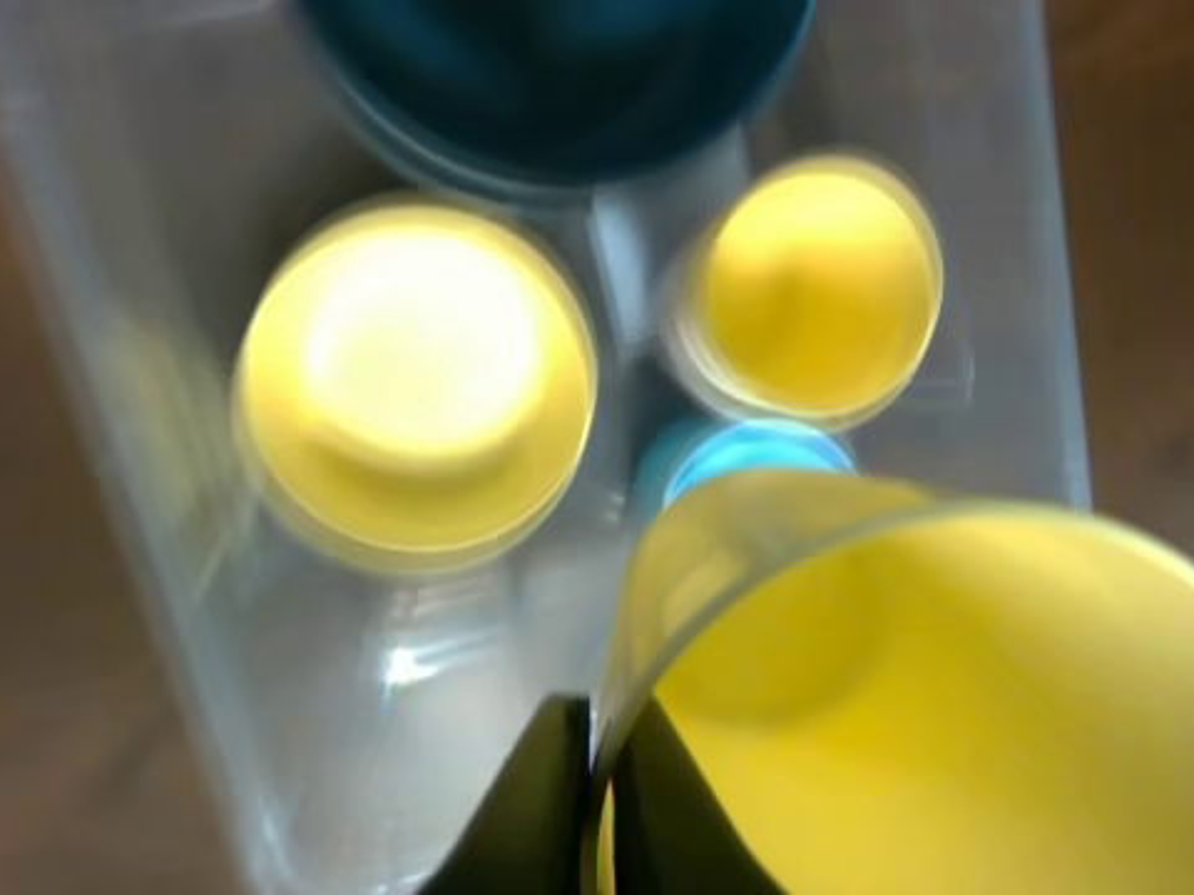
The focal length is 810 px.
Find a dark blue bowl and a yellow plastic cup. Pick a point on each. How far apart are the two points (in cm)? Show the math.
Dark blue bowl: at (553, 95), depth ≈ 31.3 cm
Yellow plastic cup: at (807, 302), depth ≈ 27.1 cm
Gap across the image ≈ 12.4 cm
Depth gap = 31.3 - 27.1 = 4.2 cm
Distance = sqrt(gap across the image^2 + depth gap^2) = sqrt(12.4^2 + 4.2^2) = 13.1 cm
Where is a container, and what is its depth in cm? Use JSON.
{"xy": [364, 682], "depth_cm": 36.7}
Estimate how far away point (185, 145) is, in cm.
31.6
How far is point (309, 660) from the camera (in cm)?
36.1
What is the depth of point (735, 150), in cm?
35.4
